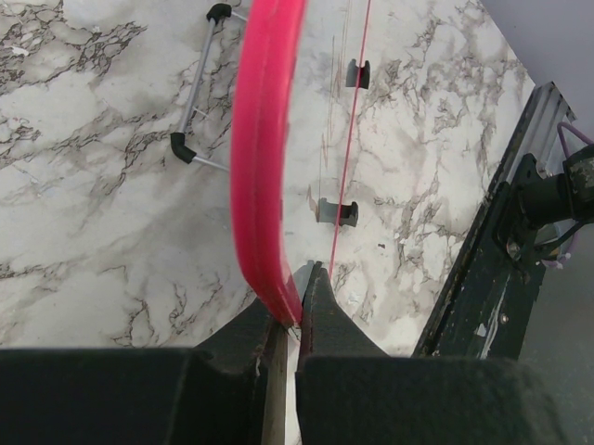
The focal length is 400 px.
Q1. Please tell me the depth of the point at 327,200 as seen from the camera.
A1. 38.1 centimeters

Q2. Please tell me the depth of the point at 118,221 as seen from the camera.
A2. 28.0 centimeters

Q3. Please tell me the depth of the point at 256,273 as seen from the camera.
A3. 7.2 centimeters

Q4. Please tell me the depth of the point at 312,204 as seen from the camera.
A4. 37.1 centimeters

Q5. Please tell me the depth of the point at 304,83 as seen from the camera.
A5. 39.6 centimeters

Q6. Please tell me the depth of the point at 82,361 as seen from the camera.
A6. 3.4 centimeters

